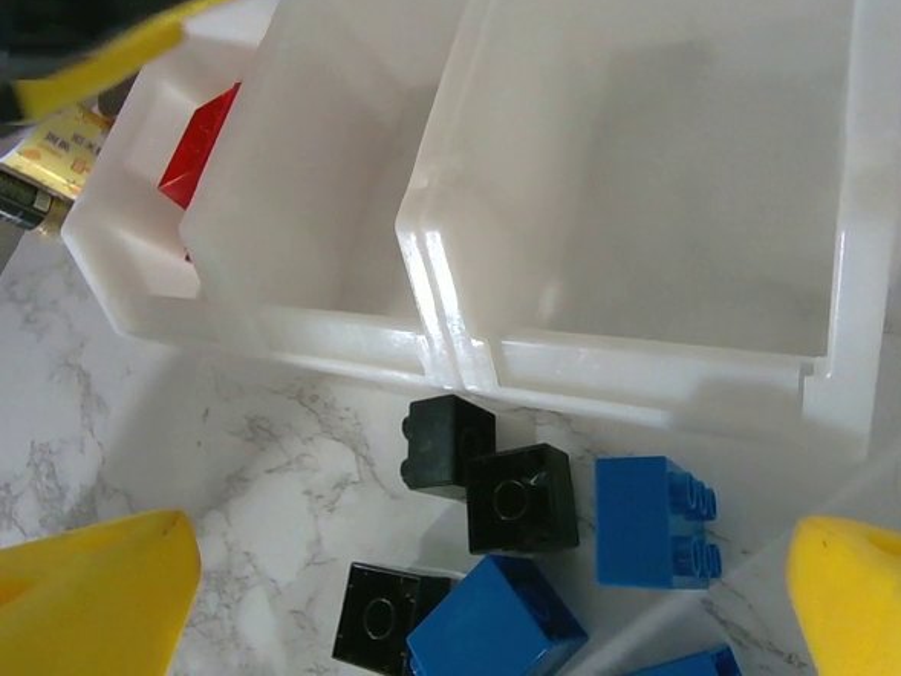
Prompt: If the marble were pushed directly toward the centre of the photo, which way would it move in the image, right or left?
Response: right

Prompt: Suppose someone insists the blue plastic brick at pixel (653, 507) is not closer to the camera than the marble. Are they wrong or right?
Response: wrong

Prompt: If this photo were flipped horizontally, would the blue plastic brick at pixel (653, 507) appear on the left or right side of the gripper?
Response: left

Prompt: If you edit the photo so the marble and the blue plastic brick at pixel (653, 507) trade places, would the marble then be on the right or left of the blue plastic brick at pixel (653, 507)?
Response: right

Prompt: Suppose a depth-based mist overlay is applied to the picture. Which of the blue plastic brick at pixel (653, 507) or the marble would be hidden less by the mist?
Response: the blue plastic brick

